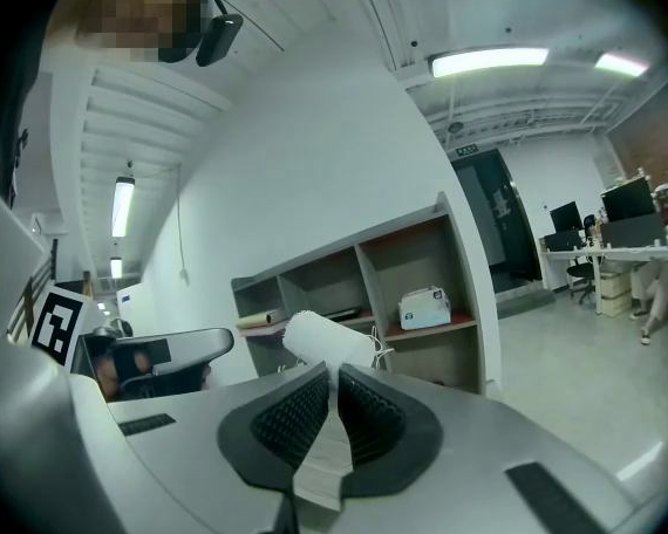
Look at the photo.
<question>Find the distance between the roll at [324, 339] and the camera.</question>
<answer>About 11.1 cm</answer>
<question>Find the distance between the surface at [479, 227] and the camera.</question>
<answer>About 267.9 cm</answer>
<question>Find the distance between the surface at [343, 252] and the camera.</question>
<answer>About 53.3 cm</answer>
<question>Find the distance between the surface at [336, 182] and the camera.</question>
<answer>About 62.4 cm</answer>
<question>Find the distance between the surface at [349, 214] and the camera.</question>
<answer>About 60.7 cm</answer>
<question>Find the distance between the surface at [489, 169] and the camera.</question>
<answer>About 237.7 cm</answer>
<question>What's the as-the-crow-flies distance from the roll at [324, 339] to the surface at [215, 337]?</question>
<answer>About 11.1 cm</answer>
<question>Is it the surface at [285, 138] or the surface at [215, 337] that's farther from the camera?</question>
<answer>The surface at [285, 138]</answer>
